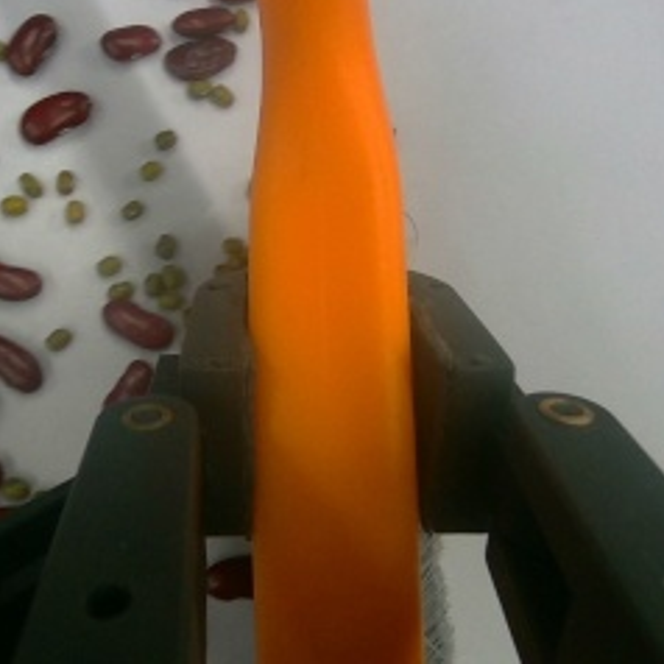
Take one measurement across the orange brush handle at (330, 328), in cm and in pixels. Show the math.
Real size ≈ 1.8 cm
Edges: (252, 332), (405, 326)
Apparent size = √((405 - 252)² + (332 - 326)²) = 153 px
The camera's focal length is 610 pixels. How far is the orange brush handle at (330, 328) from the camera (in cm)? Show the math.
Depth = focal length × real size / apparent size = 610 × 1.8 / 153 = 7.2 cm
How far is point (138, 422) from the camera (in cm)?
6.8
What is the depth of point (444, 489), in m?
0.074
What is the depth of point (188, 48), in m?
0.142
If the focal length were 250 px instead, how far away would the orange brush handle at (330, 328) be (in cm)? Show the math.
Depth = focal length × real size / apparent size = 250 × 1.8 / 153 = 2.9 cm
